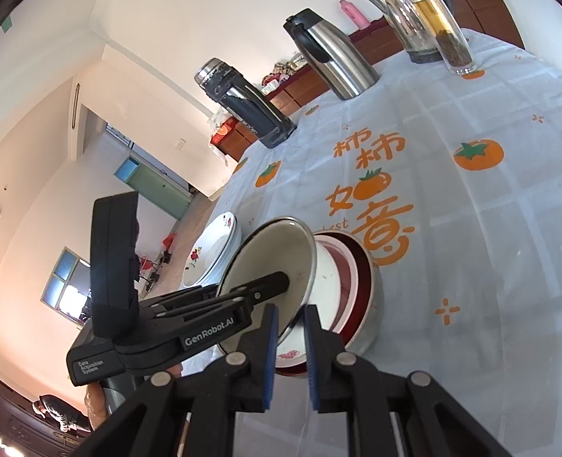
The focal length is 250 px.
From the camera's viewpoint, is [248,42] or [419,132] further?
[248,42]

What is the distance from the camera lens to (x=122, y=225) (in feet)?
0.372

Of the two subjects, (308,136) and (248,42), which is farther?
(248,42)

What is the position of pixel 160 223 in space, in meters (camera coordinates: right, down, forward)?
(-2.998, -0.173, 5.597)

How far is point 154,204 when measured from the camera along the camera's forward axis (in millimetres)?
5656

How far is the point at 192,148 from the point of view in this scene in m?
3.585

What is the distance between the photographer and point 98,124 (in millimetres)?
4419

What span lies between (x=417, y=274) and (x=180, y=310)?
189 millimetres

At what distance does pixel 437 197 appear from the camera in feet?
0.703

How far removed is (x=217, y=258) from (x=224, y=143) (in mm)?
2705

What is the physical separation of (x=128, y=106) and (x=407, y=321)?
430.5 cm

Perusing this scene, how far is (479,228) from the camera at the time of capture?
0.529 feet

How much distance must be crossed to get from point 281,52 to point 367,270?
278.8 centimetres

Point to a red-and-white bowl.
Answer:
[358, 281]

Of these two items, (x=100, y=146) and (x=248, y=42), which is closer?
(x=248, y=42)

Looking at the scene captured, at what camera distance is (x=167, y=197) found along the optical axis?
19.323 feet

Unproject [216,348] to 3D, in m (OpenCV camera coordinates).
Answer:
(-0.103, 0.184, 0.338)

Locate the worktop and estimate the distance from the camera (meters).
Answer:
(494,257), 0.138 meters

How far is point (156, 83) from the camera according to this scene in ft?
8.563
